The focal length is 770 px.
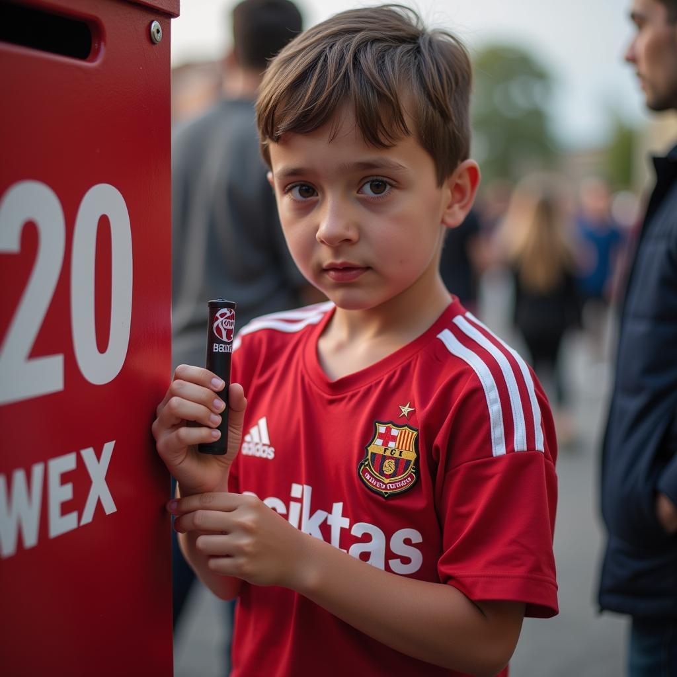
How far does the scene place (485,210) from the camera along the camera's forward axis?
65.1ft

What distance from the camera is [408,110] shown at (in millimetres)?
1243

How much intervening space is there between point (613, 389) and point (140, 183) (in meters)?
1.46

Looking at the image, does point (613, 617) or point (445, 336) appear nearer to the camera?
point (445, 336)

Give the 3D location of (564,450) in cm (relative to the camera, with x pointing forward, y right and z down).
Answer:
(590, 173, 86)

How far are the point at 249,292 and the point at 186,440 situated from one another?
160 centimetres

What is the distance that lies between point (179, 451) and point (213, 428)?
6 cm

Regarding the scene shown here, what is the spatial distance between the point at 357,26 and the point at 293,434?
2.36 feet

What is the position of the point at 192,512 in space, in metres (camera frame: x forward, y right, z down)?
(1.12, -0.21, 0.25)

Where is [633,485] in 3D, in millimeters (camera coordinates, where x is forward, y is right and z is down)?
(1811, 694, 346)

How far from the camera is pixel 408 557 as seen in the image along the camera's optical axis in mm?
1203

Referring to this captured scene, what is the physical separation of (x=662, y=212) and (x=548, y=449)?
104cm

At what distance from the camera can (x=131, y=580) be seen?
1042 millimetres

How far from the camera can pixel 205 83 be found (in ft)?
21.6

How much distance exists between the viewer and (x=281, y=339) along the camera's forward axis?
151 cm

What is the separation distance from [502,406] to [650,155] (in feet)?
3.94

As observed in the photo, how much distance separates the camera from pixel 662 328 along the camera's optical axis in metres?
1.83

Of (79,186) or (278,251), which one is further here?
(278,251)

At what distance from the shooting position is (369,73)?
123 cm

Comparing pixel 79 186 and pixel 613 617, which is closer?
pixel 79 186

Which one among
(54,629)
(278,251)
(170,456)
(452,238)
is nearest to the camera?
(54,629)

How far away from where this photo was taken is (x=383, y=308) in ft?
4.55

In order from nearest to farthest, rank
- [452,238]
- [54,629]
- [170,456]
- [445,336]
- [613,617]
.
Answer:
[54,629] < [170,456] < [445,336] < [613,617] < [452,238]
